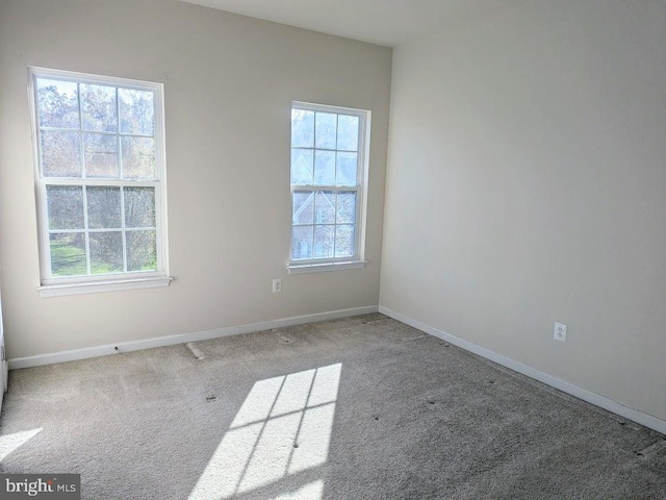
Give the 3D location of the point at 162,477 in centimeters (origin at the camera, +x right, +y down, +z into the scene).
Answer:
(-79, 105, 209)

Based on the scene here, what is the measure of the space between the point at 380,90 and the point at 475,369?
2715 millimetres

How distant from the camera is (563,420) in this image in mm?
2709

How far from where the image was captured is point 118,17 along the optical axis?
3.16 metres

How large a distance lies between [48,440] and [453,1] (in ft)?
12.2

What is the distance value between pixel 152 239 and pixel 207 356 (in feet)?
3.36

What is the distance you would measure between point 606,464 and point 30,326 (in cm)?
366

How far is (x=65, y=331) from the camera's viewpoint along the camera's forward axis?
3.28m

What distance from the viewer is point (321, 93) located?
4066mm

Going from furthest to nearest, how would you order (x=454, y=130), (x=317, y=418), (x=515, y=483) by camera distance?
1. (x=454, y=130)
2. (x=317, y=418)
3. (x=515, y=483)

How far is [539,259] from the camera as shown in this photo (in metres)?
3.20

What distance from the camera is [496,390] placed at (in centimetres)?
308

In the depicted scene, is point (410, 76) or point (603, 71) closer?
point (603, 71)

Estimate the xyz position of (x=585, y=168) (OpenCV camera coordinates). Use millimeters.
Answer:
(1613, -522, 2883)

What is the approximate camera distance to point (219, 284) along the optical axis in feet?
12.6

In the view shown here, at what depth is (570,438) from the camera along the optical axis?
252 cm

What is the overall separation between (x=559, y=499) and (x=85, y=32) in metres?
3.89

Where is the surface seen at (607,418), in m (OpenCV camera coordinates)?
(1.67, 1.02, 2.75)

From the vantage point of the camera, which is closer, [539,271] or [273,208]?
[539,271]

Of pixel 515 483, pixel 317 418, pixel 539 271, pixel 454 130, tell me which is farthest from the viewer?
pixel 454 130

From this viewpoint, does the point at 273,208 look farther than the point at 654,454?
Yes

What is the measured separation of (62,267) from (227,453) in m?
1.95

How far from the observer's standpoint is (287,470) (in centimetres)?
217
